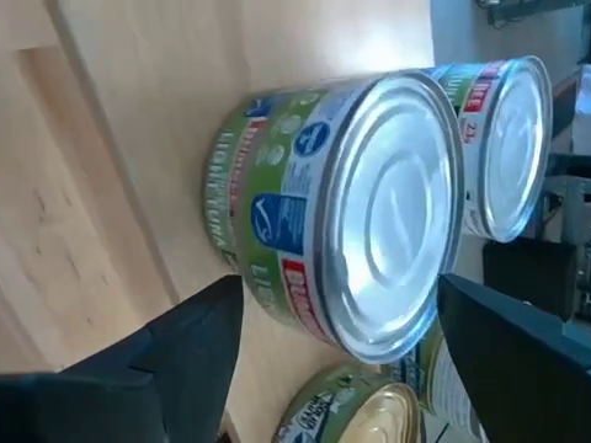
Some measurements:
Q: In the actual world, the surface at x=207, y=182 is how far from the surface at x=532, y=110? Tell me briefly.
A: The distance is about 6.2 inches.
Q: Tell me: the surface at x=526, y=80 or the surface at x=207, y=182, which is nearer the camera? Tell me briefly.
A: The surface at x=207, y=182, it seems.
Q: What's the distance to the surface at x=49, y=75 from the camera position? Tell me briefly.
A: I'd estimate 9.1 inches.
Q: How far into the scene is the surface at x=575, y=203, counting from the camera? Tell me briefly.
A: Approximately 109.4 inches.
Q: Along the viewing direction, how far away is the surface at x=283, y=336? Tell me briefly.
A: 7.3 inches, roughly.
